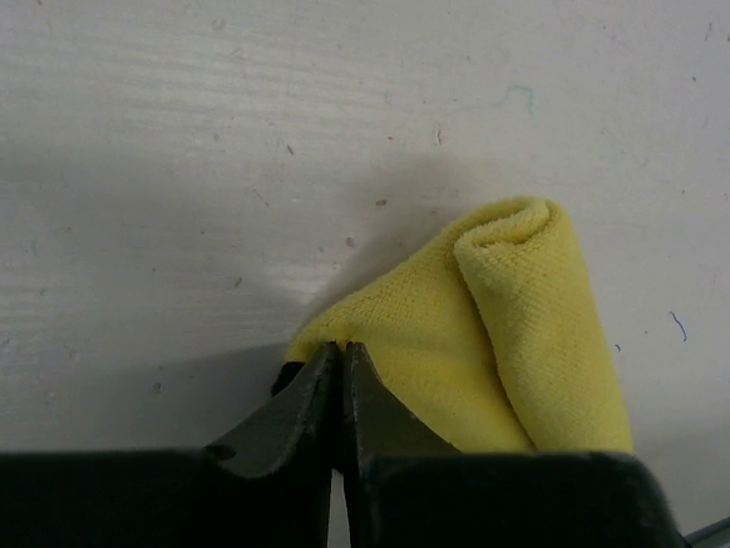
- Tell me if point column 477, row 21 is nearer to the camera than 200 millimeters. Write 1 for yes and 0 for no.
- 1
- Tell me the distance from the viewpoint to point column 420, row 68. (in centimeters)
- about 14.9 centimeters
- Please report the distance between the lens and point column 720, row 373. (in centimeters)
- about 26.6 centimeters
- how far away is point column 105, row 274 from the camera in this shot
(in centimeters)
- about 12.4 centimeters
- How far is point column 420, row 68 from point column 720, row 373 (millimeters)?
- about 245 millimeters
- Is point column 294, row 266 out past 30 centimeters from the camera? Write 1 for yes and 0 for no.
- 0
